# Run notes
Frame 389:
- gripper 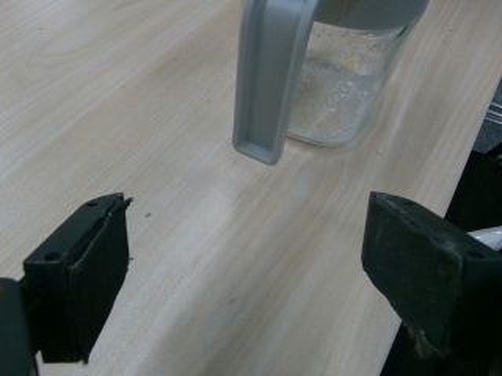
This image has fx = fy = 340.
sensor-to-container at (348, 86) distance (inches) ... 6.1
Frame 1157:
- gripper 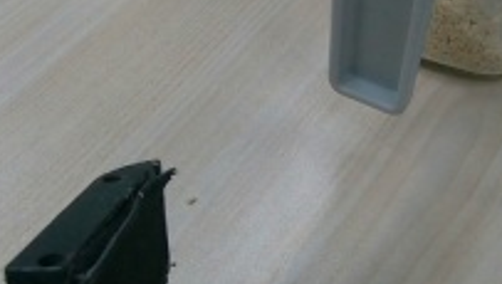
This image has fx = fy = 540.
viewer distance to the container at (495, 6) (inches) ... 5.6
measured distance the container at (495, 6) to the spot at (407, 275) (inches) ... 3.1
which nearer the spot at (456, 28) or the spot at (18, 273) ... spot at (18, 273)
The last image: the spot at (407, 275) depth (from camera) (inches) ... 5.4
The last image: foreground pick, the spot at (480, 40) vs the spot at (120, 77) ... spot at (480, 40)
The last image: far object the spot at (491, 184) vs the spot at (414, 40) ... spot at (491, 184)
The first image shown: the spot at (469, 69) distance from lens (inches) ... 9.2
